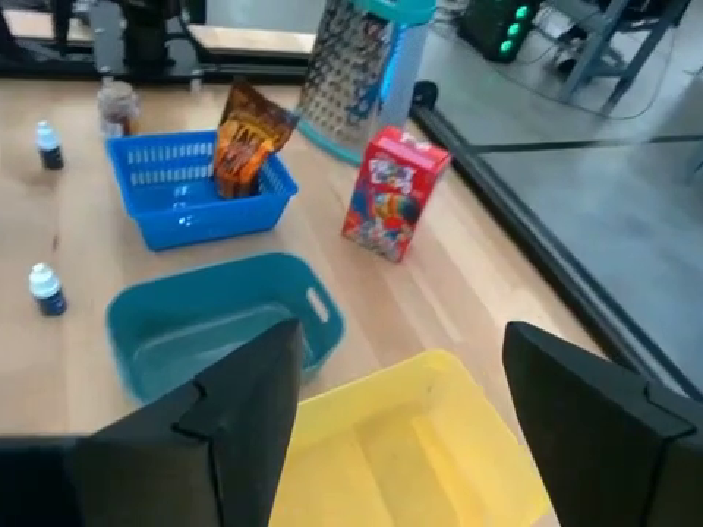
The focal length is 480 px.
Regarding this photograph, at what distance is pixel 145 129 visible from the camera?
1.851ft

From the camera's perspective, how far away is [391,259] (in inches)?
19.98

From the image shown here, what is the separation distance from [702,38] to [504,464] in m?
5.431

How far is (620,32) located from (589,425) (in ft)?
13.156

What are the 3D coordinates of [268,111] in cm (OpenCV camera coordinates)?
(-7.8, -14.4, 45.2)

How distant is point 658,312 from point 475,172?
66.32 inches

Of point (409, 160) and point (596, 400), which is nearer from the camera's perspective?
point (596, 400)

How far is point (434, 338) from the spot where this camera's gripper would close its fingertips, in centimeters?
34.9

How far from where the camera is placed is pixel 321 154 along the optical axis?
24.21 inches

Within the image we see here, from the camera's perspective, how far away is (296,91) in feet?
2.336

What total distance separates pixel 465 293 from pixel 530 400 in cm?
41.7

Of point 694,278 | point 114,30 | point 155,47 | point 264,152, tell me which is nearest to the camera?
point 264,152

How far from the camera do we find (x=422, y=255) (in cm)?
52.7

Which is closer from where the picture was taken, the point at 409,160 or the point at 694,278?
the point at 409,160

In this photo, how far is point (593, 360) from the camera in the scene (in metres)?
0.081

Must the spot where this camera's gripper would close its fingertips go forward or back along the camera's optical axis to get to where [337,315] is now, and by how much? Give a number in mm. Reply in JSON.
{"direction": "forward", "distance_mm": 258}

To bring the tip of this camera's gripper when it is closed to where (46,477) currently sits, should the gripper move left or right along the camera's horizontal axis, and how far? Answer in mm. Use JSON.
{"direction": "left", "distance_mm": 35}

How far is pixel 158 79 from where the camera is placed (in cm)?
62.4

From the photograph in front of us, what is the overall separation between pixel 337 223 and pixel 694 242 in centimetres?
251.7

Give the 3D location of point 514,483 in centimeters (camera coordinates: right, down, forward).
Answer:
(11.2, 15.1, 32.2)

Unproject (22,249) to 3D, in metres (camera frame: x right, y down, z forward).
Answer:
(-0.282, -0.012, 0.412)

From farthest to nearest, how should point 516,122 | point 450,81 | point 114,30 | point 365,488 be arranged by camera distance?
point 450,81 > point 516,122 > point 114,30 > point 365,488

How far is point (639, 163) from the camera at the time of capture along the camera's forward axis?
110.90 inches

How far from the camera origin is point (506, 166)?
2424 mm

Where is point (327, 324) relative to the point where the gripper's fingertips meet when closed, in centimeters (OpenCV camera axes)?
(-3.2, 3.0, 27.1)

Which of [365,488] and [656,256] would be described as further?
[656,256]

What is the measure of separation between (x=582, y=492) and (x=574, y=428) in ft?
0.033
